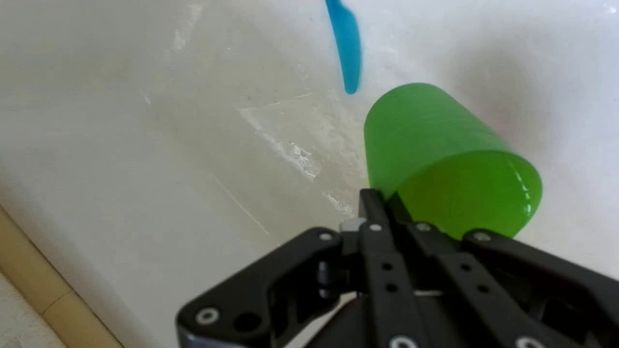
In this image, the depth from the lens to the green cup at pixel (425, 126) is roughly 16.7 cm.
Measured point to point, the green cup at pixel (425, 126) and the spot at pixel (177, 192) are 29.5 cm apart.
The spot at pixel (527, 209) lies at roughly 16.9 cm from the camera.
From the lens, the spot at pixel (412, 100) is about 19.1 cm away.
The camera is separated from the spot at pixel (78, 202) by 32.4 cm.
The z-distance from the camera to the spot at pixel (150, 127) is 40.6 cm.
